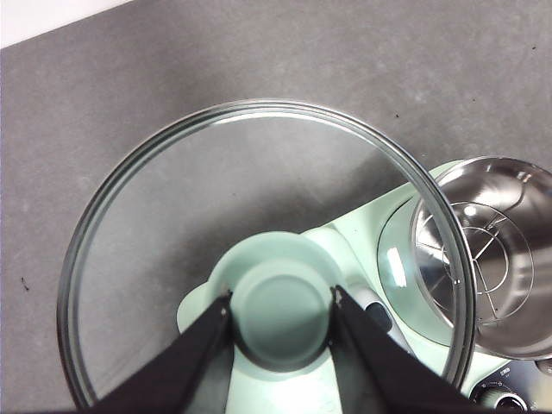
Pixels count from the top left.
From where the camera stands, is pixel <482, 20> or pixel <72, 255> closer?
pixel <72, 255>
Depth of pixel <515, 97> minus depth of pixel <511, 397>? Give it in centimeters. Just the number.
16.8
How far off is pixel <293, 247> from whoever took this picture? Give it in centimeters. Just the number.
12.5
